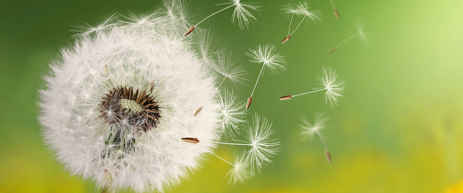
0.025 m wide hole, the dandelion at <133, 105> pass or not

No

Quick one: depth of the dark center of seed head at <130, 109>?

That's 5.7 cm.

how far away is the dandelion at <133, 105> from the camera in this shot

Depth: 5.8 cm.

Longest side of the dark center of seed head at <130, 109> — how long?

Somewhere around 1.3 cm.

